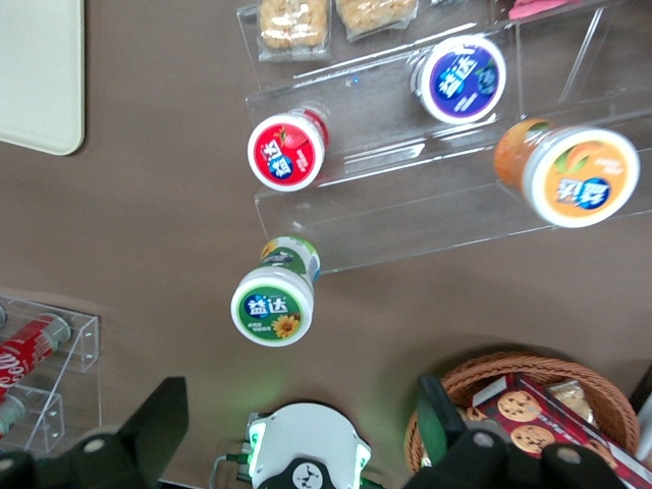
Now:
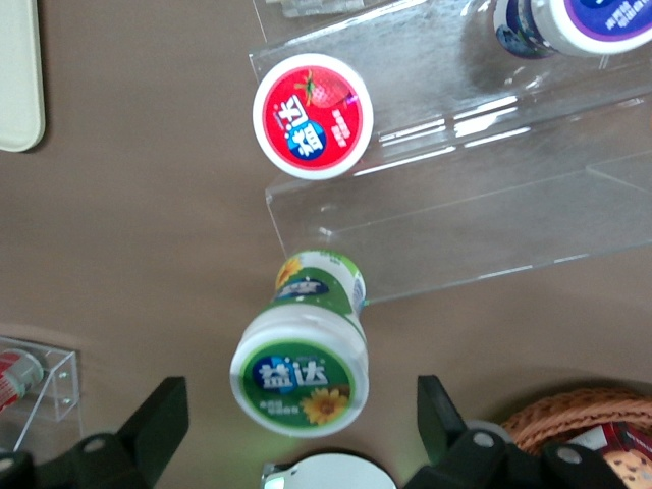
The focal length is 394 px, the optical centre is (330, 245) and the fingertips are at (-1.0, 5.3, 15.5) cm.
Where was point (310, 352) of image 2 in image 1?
[278, 293]
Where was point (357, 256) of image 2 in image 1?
[314, 241]
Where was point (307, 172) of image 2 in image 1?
[280, 186]
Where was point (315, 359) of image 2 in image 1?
[280, 297]
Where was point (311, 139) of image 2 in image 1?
[283, 166]
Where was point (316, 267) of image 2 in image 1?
[286, 247]
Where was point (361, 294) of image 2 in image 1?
[316, 266]
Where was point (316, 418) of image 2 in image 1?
[281, 333]
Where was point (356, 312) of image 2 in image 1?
[310, 276]
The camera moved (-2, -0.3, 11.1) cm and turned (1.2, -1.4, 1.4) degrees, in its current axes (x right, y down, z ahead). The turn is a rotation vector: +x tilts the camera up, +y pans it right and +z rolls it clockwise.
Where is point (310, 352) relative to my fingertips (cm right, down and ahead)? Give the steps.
Same point in image 1: (278, 293)
Lens distortion: small
Corrected for the turn = (278, 293) rotated by (-1.2, 1.4, -1.4) degrees = (289, 302)
Parallax in y = 302 - 352 = -50 px
Pixels from centre = 302 - 245 = 57 px
Depth = (focal length · move down - pixels from centre · move ahead) / parallax = (394 · (-0.3) - 57 · 11.1) / (-50) = (-118.2 - 632.7) / (-50) = -750.9 / (-50) = 15.0 cm
Right of the camera = (x - centre x) · depth / focal length = (310 - 330) · 15.0 / 394 = -0.8 cm
Down from the camera = (y - centre y) · depth / focal length = (352 - 245) · 15.0 / 394 = 4.1 cm
Offset = (right, down, depth) - fingertips = (-0.8, 4.1, 15.0) - (-1.0, 5.3, 15.5) = (0.2, -1.2, -0.5) cm
If I closed now, would that point be between the fingertips? maybe
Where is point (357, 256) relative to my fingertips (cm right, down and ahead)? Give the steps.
Same point in image 1: (314, 241)
Lens distortion: small
Corrected for the turn = (314, 241) rotated by (-1.2, 1.4, -1.4) degrees = (324, 250)
Parallax in x = 324 - 357 = -33 px
Pixels from centre = 324 - 330 = -6 px
Depth = (focal length · move right - pixels from centre · move ahead) / parallax = (394 · (-2) - (-6) · 11.1) / (-33) = (-788 - (-66.6)) / (-33) = -721.4 / (-33) = 21.9 cm
Right of the camera = (x - centre x) · depth / focal length = (357 - 330) · 21.9 / 394 = 1.5 cm
Down from the camera = (y - centre y) · depth / focal length = (256 - 245) · 21.9 / 394 = 0.6 cm
Offset = (right, down, depth) - fingertips = (1.5, 0.6, 21.9) - (-1.0, 5.3, 15.5) = (2.5, -4.7, 6.4) cm
If I closed now, would that point be between the fingertips? no
